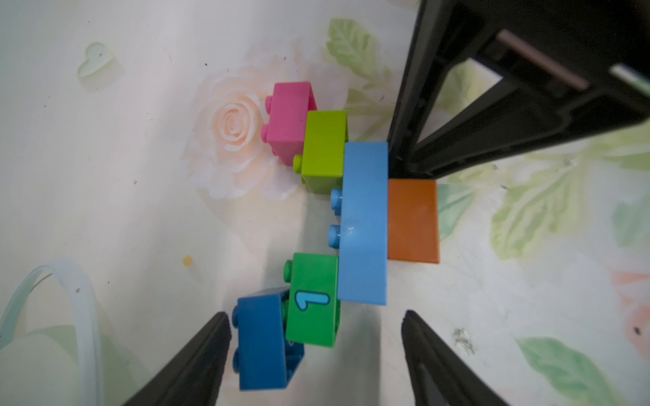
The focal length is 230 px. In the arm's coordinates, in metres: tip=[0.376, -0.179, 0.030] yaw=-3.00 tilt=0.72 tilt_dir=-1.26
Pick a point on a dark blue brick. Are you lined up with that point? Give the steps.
Dark blue brick: at (261, 344)
Going straight down, the gripper lands at: (318, 325)
Offset right in the picture ~ -0.023 m
Offset up in the picture ~ -0.008 m
Picture right, in the arm's axes = (cos(yaw), sin(yaw)) = (cos(-3.00), sin(-3.00)) = (-0.990, -0.141)
Picture up, in the arm's axes = (-sin(yaw), cos(yaw)) = (0.141, -0.990)
Move = offset right * picture right + offset up * picture up = -0.023 * (-0.990, -0.141) + (-0.008) * (0.141, -0.990) = (0.022, 0.011) m
Goal = tip + move = (0.376, -0.179) + (0.022, 0.011) = (0.398, -0.168) m
Length of the move = sqrt(0.022**2 + 0.011**2) = 0.025 m
Lined up (within 0.02 m)? 0.025 >= 0.02, so no
